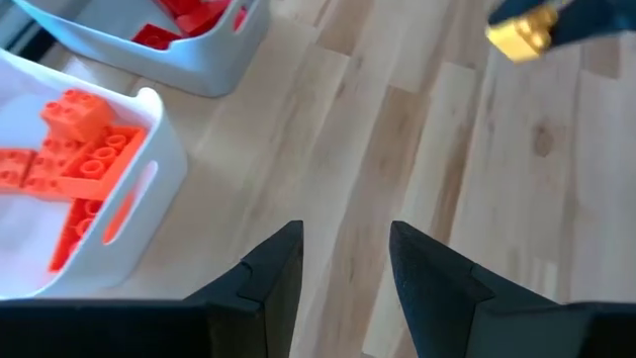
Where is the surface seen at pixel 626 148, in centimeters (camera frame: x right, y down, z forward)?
(28.4, -2.8, 29.6)

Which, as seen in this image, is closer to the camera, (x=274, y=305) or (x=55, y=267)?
(x=274, y=305)

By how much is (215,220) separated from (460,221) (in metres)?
0.199

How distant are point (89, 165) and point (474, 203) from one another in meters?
0.298

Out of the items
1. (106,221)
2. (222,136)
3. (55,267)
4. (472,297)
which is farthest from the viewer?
(222,136)

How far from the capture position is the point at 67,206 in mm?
256

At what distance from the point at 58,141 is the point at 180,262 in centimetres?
13.3

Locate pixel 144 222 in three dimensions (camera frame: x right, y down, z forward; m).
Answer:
(-0.123, 0.031, 0.232)

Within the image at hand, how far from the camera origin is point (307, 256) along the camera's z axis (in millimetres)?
255

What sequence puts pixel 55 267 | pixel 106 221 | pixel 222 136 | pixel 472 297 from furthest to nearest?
pixel 222 136 > pixel 55 267 > pixel 106 221 > pixel 472 297

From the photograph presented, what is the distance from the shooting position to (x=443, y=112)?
303mm

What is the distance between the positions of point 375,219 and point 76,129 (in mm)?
233

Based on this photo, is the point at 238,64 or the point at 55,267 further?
the point at 238,64

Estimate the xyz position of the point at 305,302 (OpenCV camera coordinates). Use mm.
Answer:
(-9, 92, 243)

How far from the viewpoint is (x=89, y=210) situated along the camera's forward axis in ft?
0.773

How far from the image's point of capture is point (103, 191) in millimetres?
226

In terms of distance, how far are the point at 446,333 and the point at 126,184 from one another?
0.613 feet

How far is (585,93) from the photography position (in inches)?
12.42

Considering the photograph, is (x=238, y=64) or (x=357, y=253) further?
(x=238, y=64)

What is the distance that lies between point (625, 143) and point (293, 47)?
0.325 meters

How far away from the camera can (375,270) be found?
252 millimetres

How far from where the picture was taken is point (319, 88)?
308 mm

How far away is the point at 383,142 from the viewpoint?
0.954 ft
